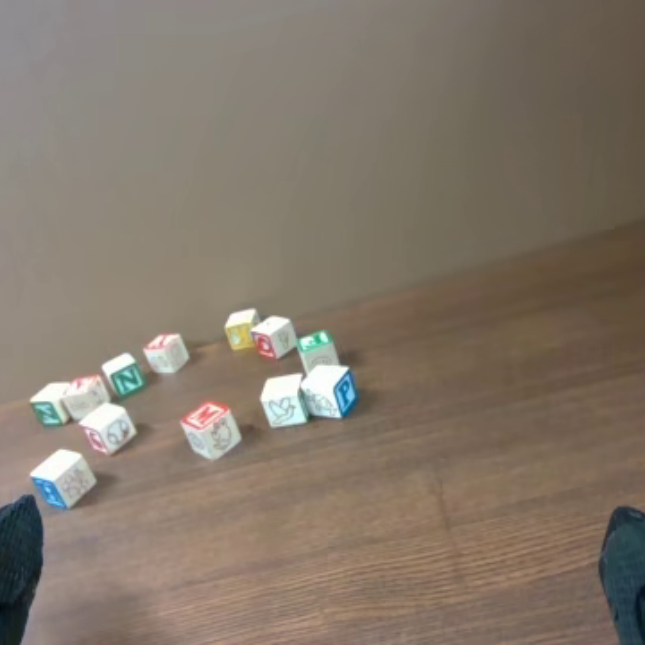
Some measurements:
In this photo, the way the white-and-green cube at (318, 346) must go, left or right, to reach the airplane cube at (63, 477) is left.
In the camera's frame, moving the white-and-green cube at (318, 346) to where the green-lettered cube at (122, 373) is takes 194 millimetres to the left, 30 millimetres down and 75 millimetres forward.
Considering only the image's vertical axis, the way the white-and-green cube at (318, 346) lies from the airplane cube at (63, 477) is up.
